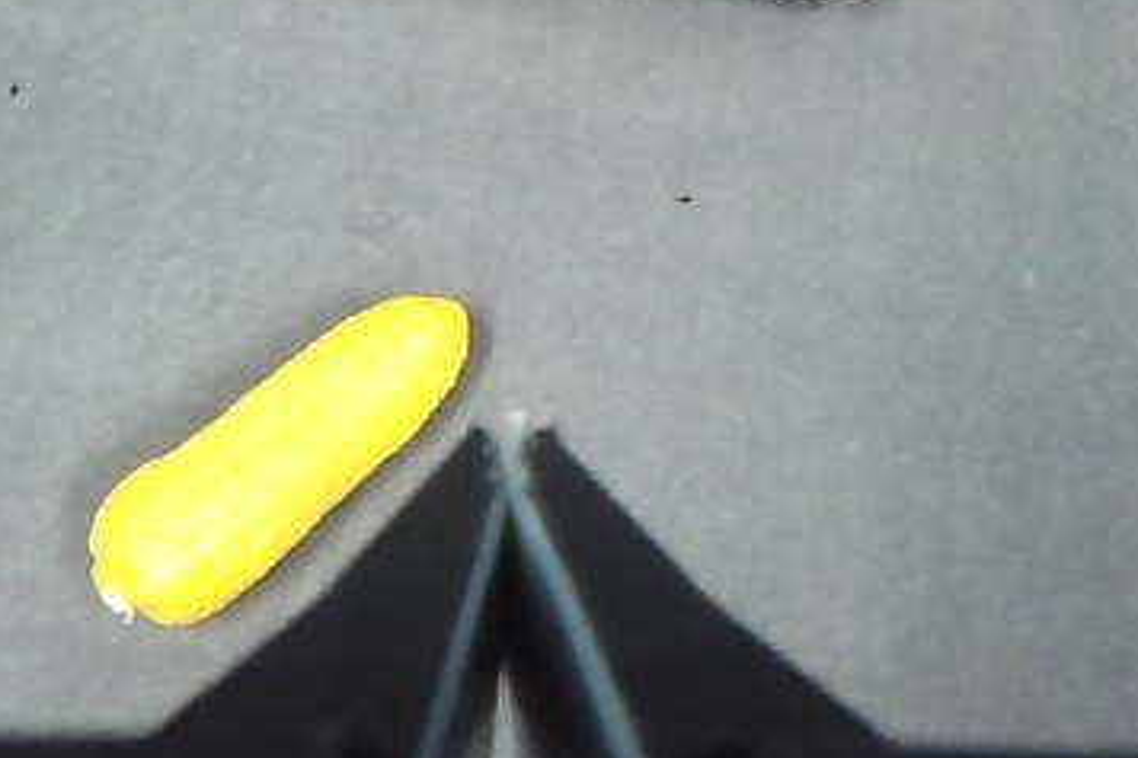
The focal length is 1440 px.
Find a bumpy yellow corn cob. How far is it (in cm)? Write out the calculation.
Location: (199, 519)
Opposite edges: (101, 597), (469, 321)
Span in the image = sqrt((469 - 101)^2 + (597 - 321)^2) = 460 px
True span: about 13.4 cm
Depth = focal length * true span / span in the image = 1440 * 13.4 / 460 = 41.9 cm
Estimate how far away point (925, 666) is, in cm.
42.7
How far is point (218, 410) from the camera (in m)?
0.460
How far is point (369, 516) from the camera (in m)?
0.441
